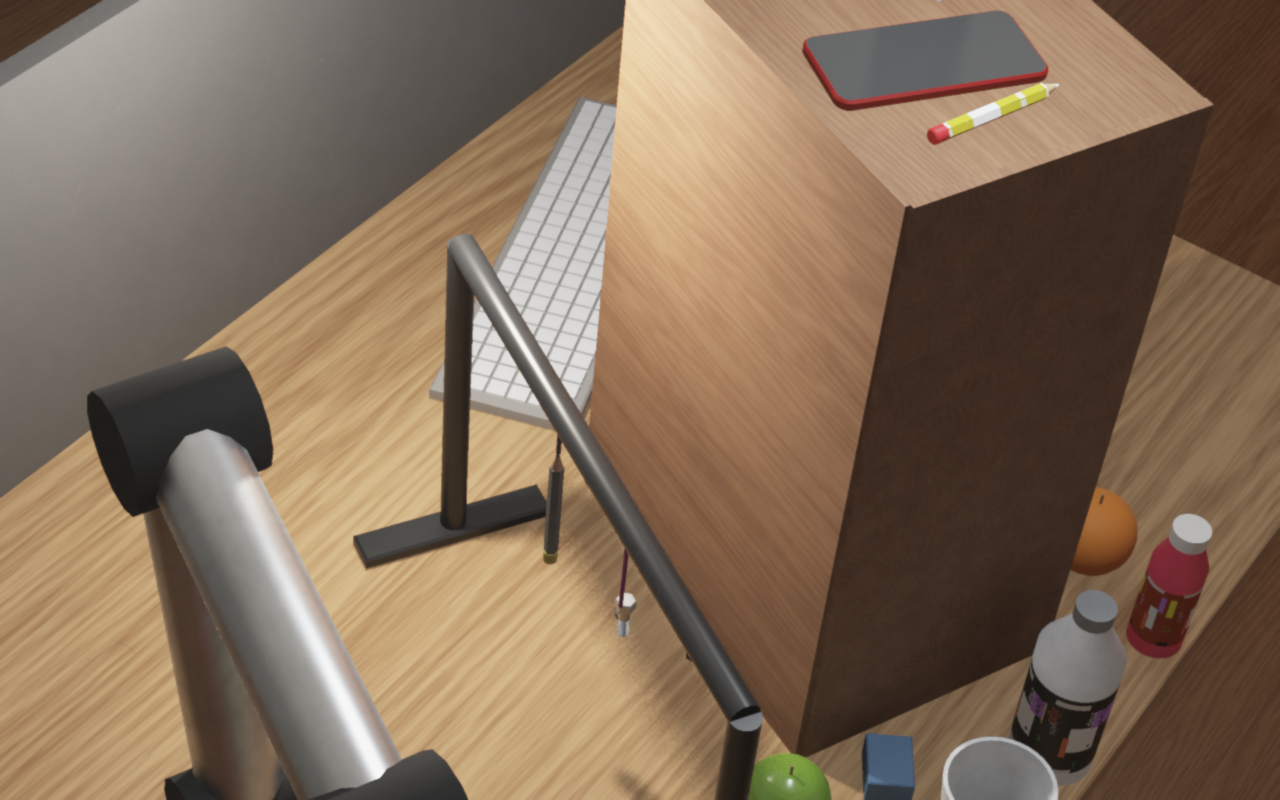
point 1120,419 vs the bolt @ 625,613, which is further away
point 1120,419
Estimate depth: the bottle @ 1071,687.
1.73 metres
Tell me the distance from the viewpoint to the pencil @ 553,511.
1.68 metres
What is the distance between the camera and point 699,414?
1.76 metres
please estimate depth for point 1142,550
1.98 metres
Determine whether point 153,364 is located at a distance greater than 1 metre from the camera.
yes
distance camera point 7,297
1.82 metres
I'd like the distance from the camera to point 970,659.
1.84 metres
